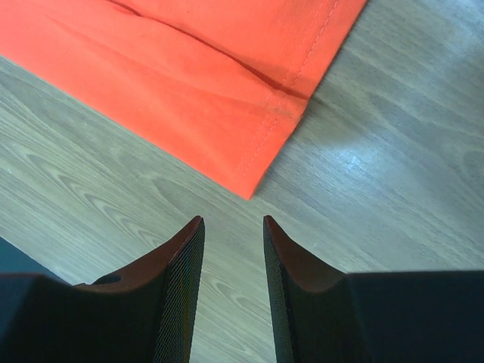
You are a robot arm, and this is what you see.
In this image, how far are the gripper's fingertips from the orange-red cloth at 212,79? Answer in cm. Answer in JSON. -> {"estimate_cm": 8.6}
